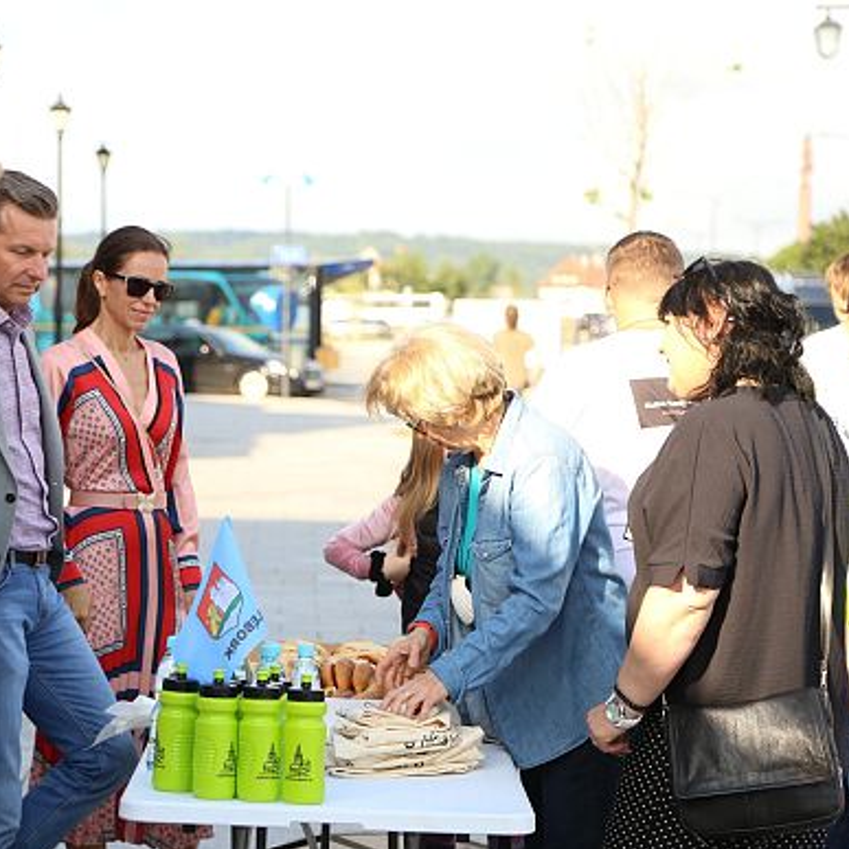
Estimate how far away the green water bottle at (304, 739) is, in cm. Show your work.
Endpoints: (305, 673), (303, 804)
Physical span ≈ 25.1 cm
Span in pixels = √((305 - 303)² + (804 - 673)²) = 131 px
Focal length ≈ 2000 px
Depth = focal length · physical span / span in pixels = 2000 · 25.1 / 131 = 383.2 cm
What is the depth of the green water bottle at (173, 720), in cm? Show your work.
Endpoints: (179, 664), (169, 793)
Physical span ≈ 25.5 cm
Span in pixels = √((179 - 169)² + (793 - 664)²) = 129 px
Depth = focal length · physical span / span in pixels = 2000 · 25.5 / 129 = 395.3 cm
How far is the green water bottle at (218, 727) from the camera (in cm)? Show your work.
Endpoints: (217, 671), (213, 800)
Physical span ≈ 25.0 cm
Span in pixels = √((217 - 213)² + (800 - 671)²) = 129 px
Depth = focal length · physical span / span in pixels = 2000 · 25.0 / 129 = 387.6 cm
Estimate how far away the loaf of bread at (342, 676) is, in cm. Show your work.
Endpoints: (345, 657), (340, 694)
Physical span ≈ 9.2 cm
Span in pixels = √((345 - 340)² + (694 - 657)²) = 37 px
Depth = focal length · physical span / span in pixels = 2000 · 9.2 / 37 = 497.3 cm
